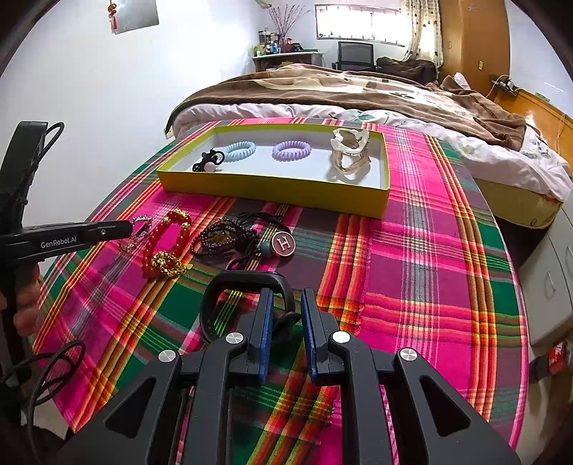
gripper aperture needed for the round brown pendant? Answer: ~0.020 metres.
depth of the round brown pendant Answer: ~0.171 metres.
